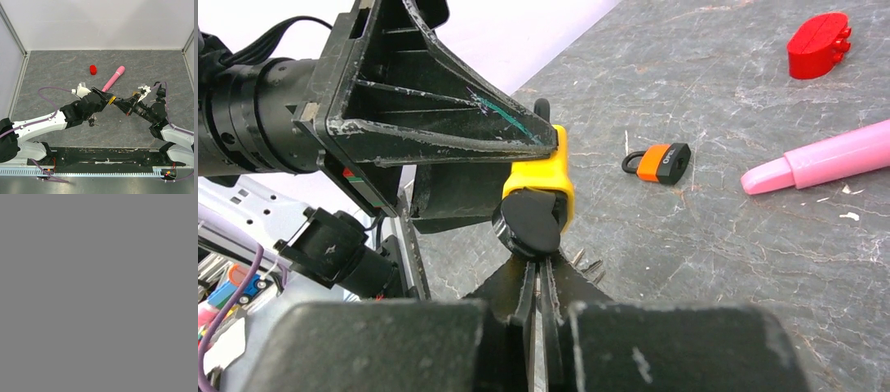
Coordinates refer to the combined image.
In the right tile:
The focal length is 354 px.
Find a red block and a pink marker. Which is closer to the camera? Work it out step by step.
Red block: at (819, 45), depth ≈ 33.6 cm
Pink marker: at (819, 159), depth ≈ 26.9 cm
Comparison: 26.9 < 33.6
Closer: pink marker
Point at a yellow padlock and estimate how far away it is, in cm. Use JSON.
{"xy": [544, 172], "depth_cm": 13.8}
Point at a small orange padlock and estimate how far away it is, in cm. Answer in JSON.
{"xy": [664, 162], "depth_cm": 35.8}
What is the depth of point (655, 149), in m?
0.379
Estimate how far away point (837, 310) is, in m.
0.229
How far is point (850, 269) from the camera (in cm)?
23.9
